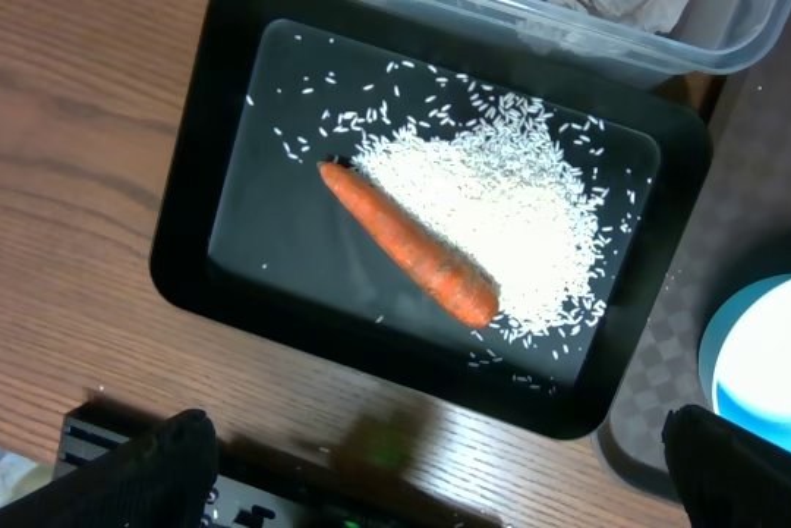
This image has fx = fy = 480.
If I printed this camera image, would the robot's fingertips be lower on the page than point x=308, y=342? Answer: Yes.
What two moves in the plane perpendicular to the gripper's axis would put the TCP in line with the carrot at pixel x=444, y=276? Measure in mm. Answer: The gripper should go 5 millimetres right and 50 millimetres down.
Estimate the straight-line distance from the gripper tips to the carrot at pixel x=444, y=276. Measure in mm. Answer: approx 173 millimetres
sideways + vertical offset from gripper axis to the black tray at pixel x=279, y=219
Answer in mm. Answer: Move 98 millimetres left and 33 millimetres down.
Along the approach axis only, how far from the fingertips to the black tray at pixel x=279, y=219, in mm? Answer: About 208 millimetres, forward only.
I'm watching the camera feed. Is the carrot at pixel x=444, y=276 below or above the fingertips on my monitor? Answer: In the camera image, the carrot at pixel x=444, y=276 is above the fingertips.
